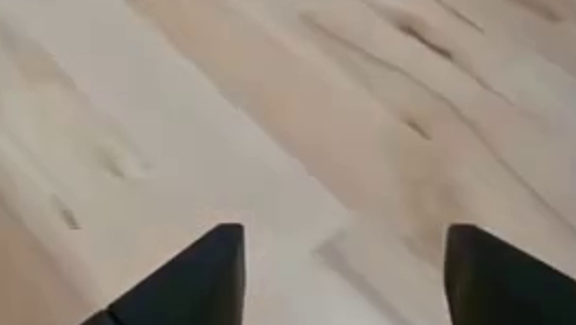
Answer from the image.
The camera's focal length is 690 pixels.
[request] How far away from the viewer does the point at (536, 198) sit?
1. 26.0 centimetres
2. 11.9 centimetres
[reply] 1
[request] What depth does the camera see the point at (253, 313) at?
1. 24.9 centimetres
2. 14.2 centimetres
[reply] 1
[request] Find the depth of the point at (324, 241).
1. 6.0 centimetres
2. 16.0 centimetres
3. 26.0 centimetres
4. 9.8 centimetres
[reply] 3
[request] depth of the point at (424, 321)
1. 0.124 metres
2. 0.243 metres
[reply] 2
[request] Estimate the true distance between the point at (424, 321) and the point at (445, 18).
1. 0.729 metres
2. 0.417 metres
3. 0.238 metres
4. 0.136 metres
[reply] 4
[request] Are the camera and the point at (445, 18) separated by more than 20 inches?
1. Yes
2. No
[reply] 2
